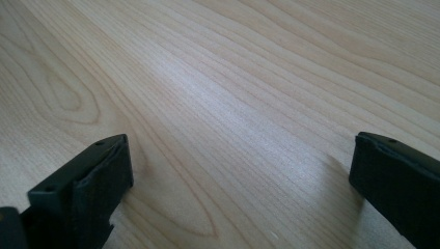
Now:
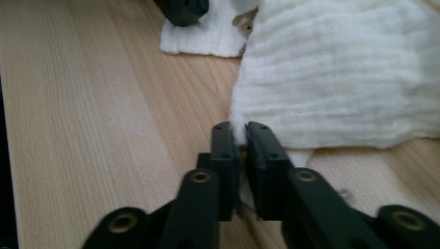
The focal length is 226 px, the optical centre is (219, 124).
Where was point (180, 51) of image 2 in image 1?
out of view
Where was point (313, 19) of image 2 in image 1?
out of view
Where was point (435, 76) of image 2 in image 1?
out of view
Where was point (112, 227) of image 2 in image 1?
on the gripper
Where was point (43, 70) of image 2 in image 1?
out of view
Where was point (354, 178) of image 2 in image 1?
[163, 80]
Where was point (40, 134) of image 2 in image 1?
out of view
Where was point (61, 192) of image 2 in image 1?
out of view
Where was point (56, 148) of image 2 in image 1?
out of view
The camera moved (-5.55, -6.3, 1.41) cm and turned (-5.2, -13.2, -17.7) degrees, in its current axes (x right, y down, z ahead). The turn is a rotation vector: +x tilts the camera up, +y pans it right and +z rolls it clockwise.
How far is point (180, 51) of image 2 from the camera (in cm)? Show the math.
Match in image 1: out of view, so can't triangulate
Depth by eye ≈ 14.4 cm
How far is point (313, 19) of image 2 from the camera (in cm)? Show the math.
Match in image 1: out of view, so can't triangulate
Depth by eye ≈ 9.8 cm
